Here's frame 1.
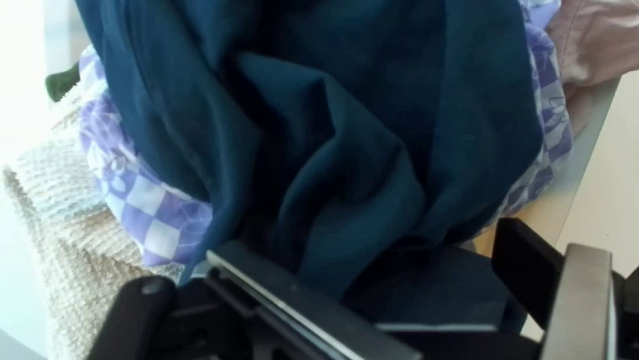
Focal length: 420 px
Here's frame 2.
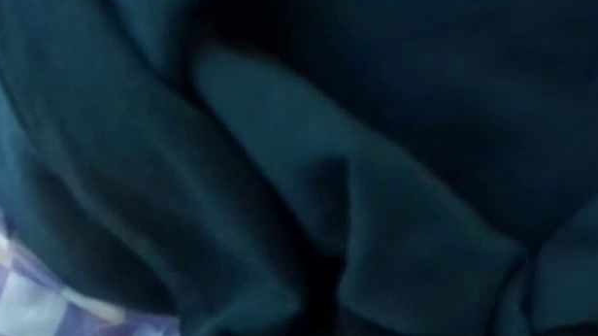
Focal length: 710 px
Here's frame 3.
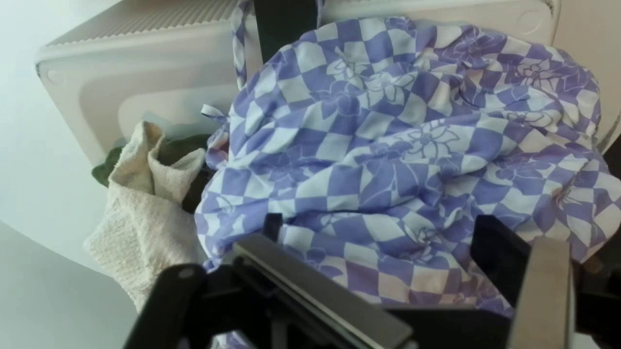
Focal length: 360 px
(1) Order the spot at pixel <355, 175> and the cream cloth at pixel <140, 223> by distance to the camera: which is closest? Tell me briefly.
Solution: Should be the spot at pixel <355, 175>.
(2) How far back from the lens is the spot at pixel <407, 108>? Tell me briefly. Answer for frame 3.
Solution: Its depth is about 18.2 centimetres.
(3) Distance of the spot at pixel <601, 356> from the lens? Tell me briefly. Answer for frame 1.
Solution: The spot at pixel <601, 356> sits about 7.8 centimetres away.
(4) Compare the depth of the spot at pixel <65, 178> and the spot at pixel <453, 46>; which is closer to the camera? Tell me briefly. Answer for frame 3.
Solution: Pretty sure it's the spot at pixel <453, 46>.
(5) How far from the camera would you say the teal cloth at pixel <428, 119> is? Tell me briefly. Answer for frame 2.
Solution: It's about 11.8 centimetres away.
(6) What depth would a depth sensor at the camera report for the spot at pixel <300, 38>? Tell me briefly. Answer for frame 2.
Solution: The camera is 12.1 centimetres from the spot at pixel <300, 38>.
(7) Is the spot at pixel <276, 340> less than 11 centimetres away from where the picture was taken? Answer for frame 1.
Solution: yep
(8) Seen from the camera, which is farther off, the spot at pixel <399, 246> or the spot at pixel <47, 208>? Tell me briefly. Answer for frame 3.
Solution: My answer is the spot at pixel <47, 208>.
